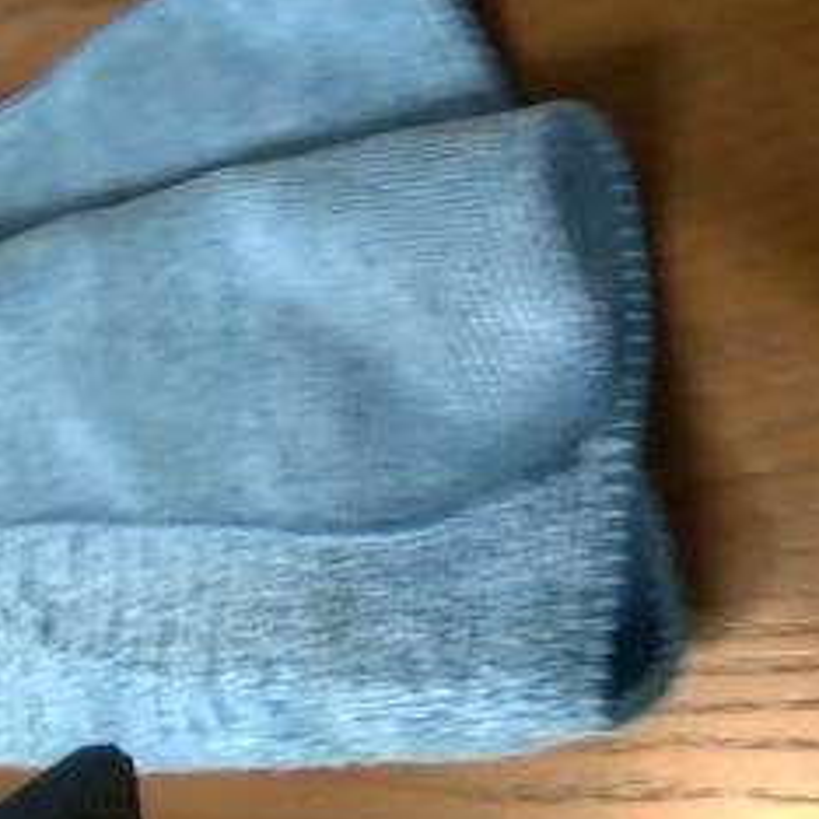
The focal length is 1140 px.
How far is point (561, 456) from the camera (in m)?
0.15
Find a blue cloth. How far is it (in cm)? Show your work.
Pixel: (145, 453)
Opposite edges: (104, 29), (174, 768)
Apparent size = sqrt((174 - 104)**2 + (768 - 29)**2) = 742 px
Physical size ~ 13.1 cm
Depth = focal length * physical size / apparent size = 1140 * 13.1 / 742 = 20.1 cm
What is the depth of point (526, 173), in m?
0.14
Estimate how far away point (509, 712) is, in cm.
14.1
